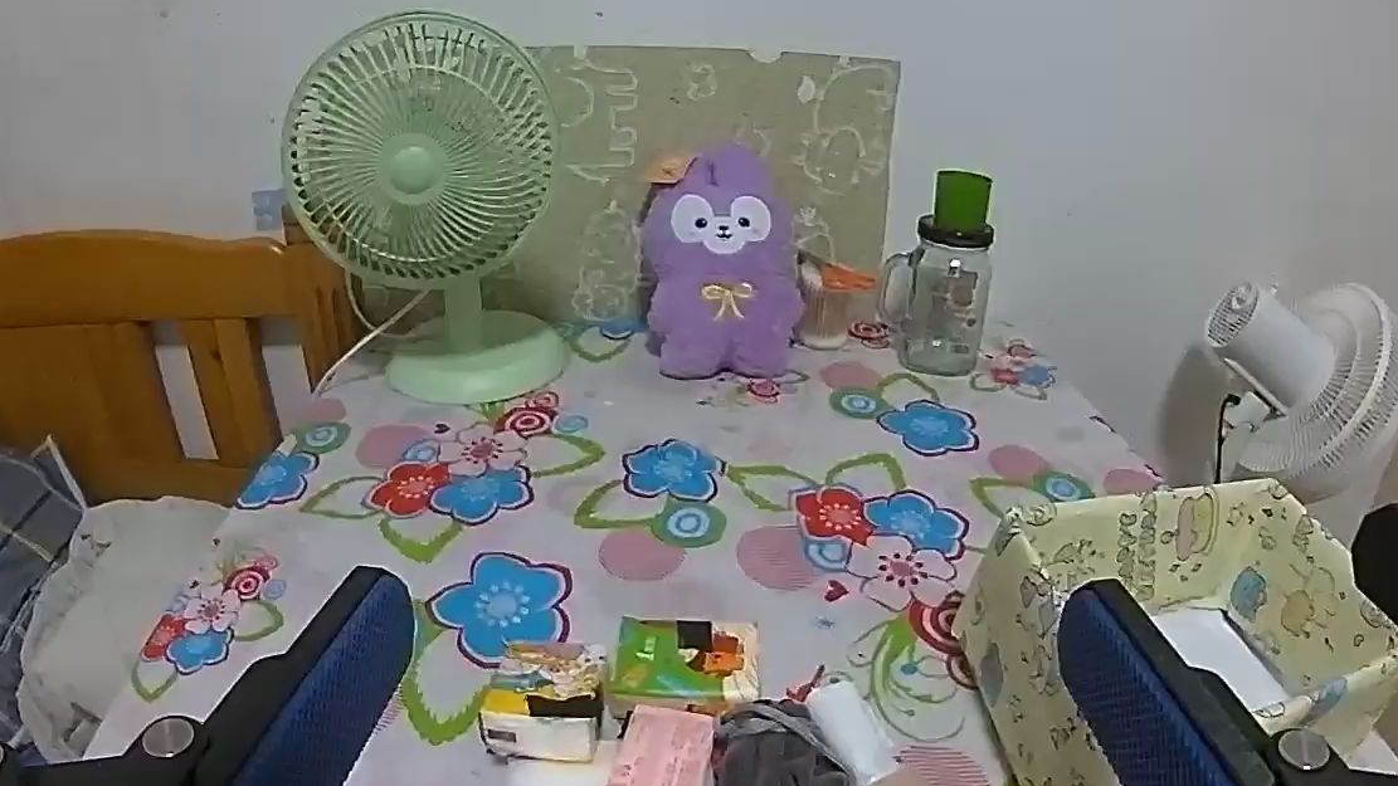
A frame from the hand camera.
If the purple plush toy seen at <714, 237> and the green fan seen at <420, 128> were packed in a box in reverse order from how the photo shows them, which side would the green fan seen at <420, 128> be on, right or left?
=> right
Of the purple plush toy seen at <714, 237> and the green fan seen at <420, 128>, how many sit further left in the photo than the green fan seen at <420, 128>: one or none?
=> none
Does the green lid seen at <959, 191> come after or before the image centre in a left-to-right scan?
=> after
